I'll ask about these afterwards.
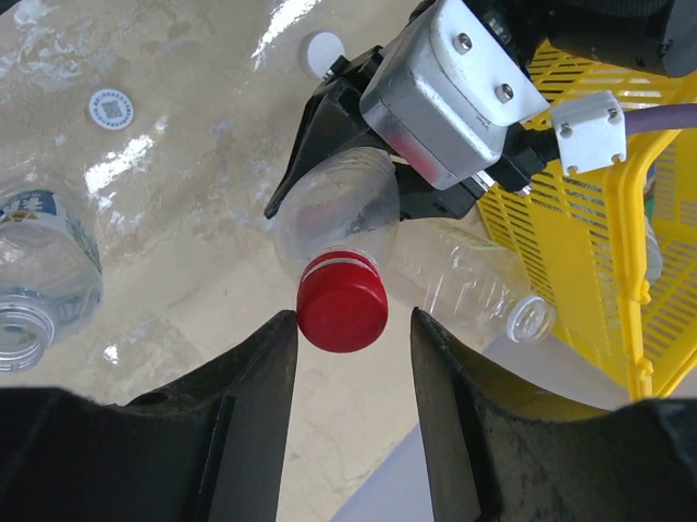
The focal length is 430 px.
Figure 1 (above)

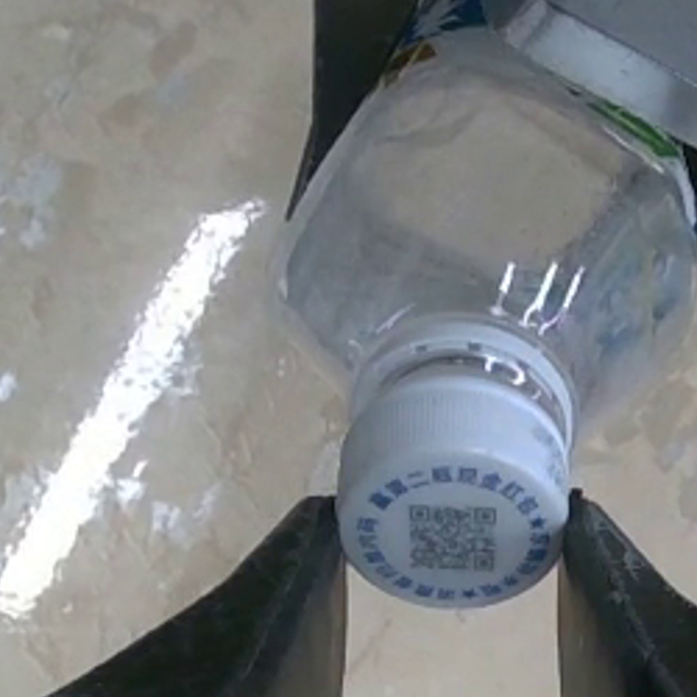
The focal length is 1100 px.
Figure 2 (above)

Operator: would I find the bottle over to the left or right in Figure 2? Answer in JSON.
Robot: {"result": "right"}
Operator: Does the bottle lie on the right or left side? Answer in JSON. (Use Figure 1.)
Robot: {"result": "left"}
